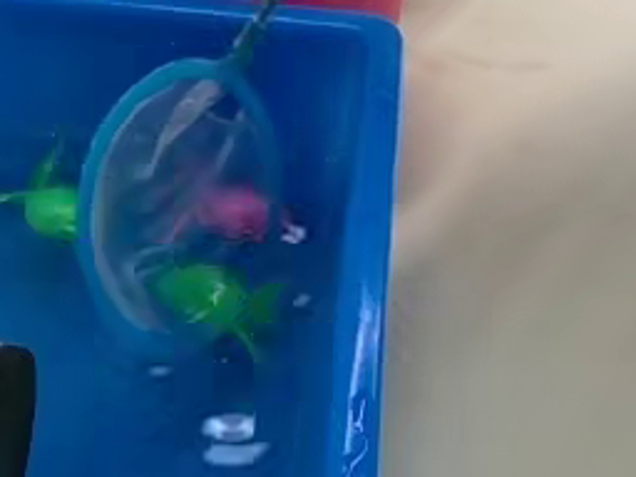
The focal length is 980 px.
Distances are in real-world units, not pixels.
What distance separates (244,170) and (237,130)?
0.010 metres

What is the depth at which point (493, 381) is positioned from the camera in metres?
0.259

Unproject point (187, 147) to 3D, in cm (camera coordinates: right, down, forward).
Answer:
(-3.1, -2.1, 23.7)

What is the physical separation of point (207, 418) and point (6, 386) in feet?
0.456

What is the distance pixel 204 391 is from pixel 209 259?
3.3 centimetres

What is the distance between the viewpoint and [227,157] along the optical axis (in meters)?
0.246

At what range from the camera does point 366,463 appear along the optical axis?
15.0 centimetres

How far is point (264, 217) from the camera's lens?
0.256 m

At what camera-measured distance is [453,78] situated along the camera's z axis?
38.1 cm

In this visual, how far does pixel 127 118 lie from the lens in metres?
0.222

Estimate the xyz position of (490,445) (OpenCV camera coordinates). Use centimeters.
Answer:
(4.3, 5.2, 24.0)

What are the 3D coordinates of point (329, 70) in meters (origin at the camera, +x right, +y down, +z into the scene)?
(0.003, -0.043, 0.259)

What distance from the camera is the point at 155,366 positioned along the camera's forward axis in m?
0.238

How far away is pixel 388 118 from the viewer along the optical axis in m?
0.227

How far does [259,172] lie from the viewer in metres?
0.254
